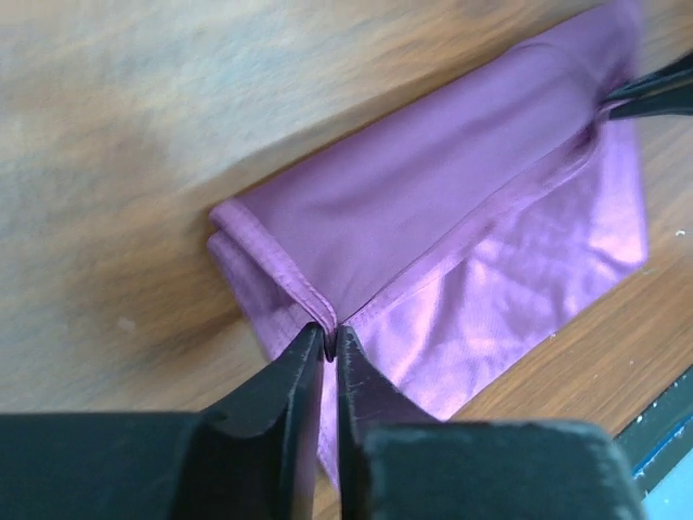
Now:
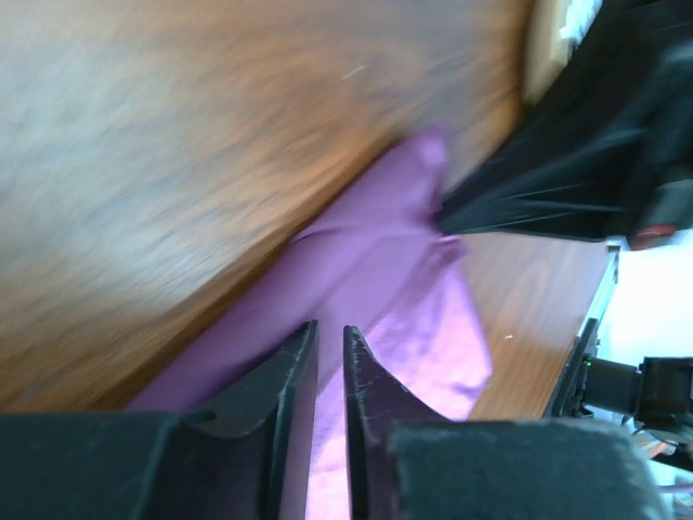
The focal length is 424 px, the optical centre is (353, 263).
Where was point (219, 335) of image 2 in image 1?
[409, 133]
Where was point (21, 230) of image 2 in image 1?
[311, 40]
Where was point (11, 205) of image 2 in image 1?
[308, 25]
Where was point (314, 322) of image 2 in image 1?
moved
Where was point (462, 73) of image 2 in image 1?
out of view
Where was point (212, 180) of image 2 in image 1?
[412, 22]
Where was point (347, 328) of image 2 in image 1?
moved
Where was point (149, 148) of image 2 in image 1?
out of view
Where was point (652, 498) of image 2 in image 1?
on the gripper
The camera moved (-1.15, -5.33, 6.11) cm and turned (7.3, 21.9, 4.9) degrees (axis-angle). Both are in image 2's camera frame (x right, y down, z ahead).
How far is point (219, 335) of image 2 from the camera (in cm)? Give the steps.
Same point in image 1: (409, 133)
Lens distortion: small
With the camera's turn undone = (409, 133) rotated by (-7.3, -21.9, -4.9) degrees = (236, 191)
Disparity in y = 191 - 335 = -144 px
Pixels from centre = 191 - 263 = -72 px
Depth = (focal length * move down - pixels from centre * move ahead) / disparity = (424 * (-5.33) - (-72) * 6.11) / (-144) = (-2259.92 - (-439.92)) / (-144) = -1820 / (-144) = 12.6 cm
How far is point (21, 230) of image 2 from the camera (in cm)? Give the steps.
Same point in image 1: (311, 40)
Lens distortion: small
With the camera's turn undone = (311, 40) rotated by (-7.3, -21.9, -4.9) degrees = (121, 94)
Disparity in y = 94 - 230 = -136 px
Pixels from centre = 94 - 263 = -169 px
Depth = (focal length * move down - pixels from centre * move ahead) / disparity = (424 * (-5.33) - (-169) * 6.11) / (-136) = (-2259.92 - (-1032.59)) / (-136) = -1227.33 / (-136) = 9.0 cm
